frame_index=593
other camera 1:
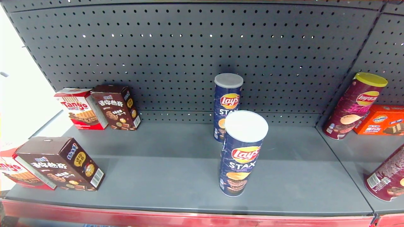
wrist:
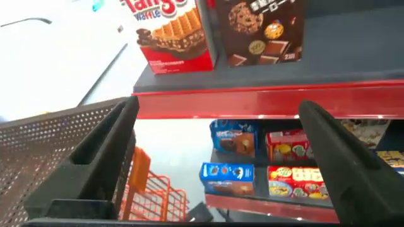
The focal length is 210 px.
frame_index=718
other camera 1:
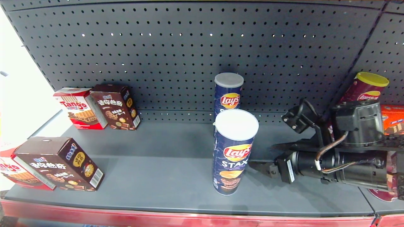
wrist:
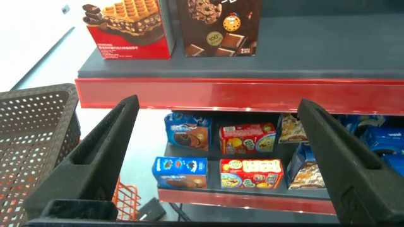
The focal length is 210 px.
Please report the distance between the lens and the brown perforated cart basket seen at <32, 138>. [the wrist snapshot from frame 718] 38.0 centimetres
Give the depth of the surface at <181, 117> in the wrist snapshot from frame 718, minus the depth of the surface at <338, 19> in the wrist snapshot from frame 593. 33.5 centimetres
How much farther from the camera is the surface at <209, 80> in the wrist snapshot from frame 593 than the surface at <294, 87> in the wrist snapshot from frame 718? 3.8 centimetres
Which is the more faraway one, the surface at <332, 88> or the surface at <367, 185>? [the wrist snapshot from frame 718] the surface at <332, 88>
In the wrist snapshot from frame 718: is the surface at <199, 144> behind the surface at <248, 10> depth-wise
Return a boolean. true
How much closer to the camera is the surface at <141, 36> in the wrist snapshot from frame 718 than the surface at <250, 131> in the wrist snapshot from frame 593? 33.1 centimetres
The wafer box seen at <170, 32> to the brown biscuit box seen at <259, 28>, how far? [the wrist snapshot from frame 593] 10.6 centimetres
